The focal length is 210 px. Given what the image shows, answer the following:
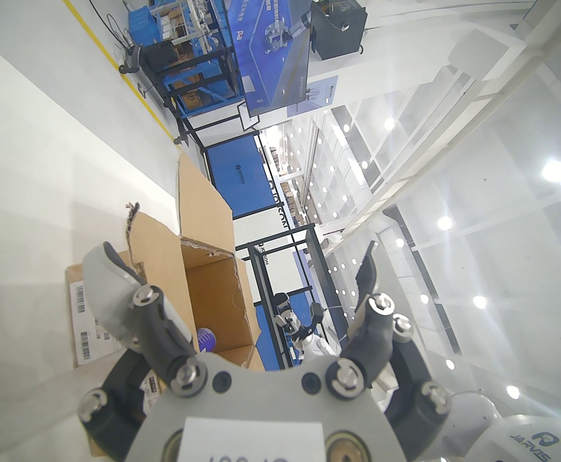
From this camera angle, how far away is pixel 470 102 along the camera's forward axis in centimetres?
342.2

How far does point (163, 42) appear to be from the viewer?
1.85 metres

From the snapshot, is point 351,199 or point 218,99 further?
point 351,199

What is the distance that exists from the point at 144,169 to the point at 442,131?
500.5cm

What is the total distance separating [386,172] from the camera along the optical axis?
4612mm

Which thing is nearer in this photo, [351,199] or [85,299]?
[85,299]

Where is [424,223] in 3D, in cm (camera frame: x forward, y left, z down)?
(442.9, -339.5, -24.8)

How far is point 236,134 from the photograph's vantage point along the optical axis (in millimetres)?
3630

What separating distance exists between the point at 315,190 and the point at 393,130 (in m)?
2.14

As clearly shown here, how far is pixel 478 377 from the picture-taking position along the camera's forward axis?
3584 millimetres

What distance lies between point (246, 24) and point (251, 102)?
0.82m

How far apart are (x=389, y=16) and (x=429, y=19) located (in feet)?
2.29

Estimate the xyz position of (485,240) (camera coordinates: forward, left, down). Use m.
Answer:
(3.600, -3.989, 0.103)

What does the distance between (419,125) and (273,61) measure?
3441 mm

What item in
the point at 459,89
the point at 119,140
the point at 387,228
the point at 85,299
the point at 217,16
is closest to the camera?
the point at 85,299

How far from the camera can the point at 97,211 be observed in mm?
335

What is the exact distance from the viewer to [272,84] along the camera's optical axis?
237.8 centimetres

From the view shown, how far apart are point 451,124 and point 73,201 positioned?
5428 mm

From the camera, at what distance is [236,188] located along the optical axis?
11.527 feet

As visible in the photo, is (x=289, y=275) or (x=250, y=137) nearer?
(x=289, y=275)

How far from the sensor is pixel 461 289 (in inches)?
155.26

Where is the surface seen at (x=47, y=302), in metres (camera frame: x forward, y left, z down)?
(0.222, 0.254, 0.077)

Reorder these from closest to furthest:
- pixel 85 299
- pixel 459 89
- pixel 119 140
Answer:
1. pixel 85 299
2. pixel 119 140
3. pixel 459 89
